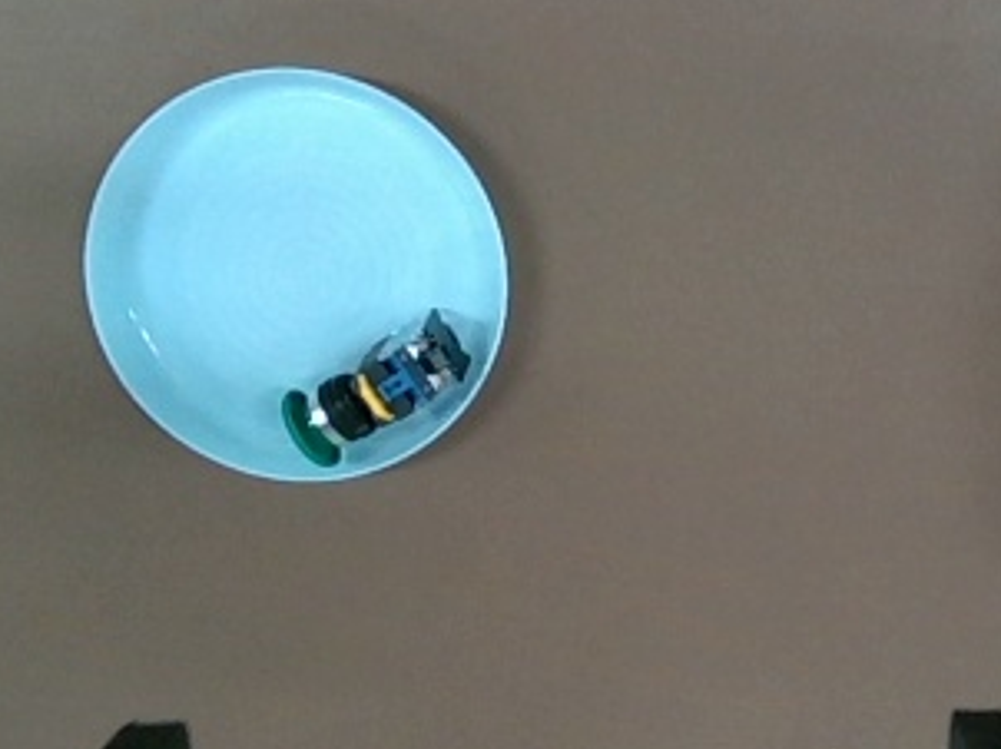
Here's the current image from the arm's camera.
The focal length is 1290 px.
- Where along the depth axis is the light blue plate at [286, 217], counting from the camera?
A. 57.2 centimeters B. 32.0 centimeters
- A. 57.2 centimeters
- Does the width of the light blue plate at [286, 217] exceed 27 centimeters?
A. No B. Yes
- A. No
